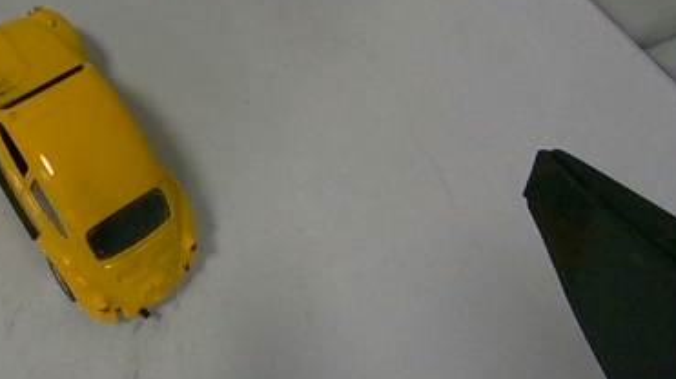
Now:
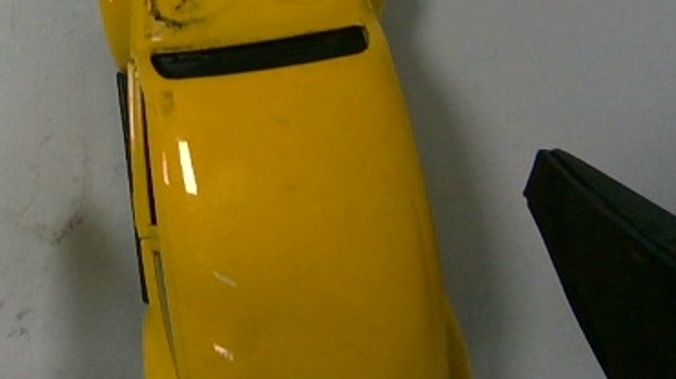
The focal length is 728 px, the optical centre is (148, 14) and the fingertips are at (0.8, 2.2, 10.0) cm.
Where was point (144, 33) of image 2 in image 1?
out of view
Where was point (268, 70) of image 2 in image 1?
[49, 90]
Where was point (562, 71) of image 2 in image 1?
[180, 66]
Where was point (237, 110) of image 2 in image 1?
[43, 107]
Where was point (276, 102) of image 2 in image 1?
[56, 97]
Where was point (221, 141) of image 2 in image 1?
[40, 119]
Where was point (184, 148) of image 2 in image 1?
[27, 128]
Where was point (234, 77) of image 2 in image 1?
[35, 96]
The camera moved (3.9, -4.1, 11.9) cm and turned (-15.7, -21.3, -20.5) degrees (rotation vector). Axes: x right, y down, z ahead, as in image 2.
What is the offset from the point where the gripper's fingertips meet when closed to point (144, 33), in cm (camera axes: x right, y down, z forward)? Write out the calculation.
Match in image 1: out of view, so can't triangulate
Depth ≈ 10.6 cm
Right of the camera = (x - centre x) · depth / focal length = (144 - 148) · 10.6 / 728 = -0.1 cm
Down from the camera = (y - centre y) · depth / focal length = (33 - 14) · 10.6 / 728 = 0.3 cm
Offset = (right, down, depth) - fingertips = (-0.1, 0.3, 10.6) - (0.8, 2.2, 10.0) = (-0.9, -1.9, 0.6) cm
If I closed now, would that point be between the fingertips? maybe
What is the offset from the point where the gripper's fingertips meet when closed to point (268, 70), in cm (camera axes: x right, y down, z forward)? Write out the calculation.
Match in image 1: (49, 90)
Lens distortion: small
Without the rotation = (49, 90) rotated by (15.7, 21.3, 20.5) degrees = (335, -100)
Shift in y = -100 - 70 = -170 px
Pixels from centre = -100 - 14 = -114 px
Depth = (focal length · move down - pixels from centre · move ahead) / shift = (728 · (-4.1) - (-114) · 11.9) / (-170) = (-2984.8 - (-1356.6)) / (-170) = -1628.2 / (-170) = 9.6 cm
Right of the camera = (x - centre x) · depth / focal length = (268 - 148) · 9.6 / 728 = 1.6 cm
Down from the camera = (y - centre y) · depth / focal length = (70 - 14) · 9.6 / 728 = 0.7 cm
Offset = (right, down, depth) - fingertips = (1.6, 0.7, 9.6) - (0.8, 2.2, 10.0) = (0.8, -1.5, -0.4) cm
If I closed now, would that point be between the fingertips? maybe
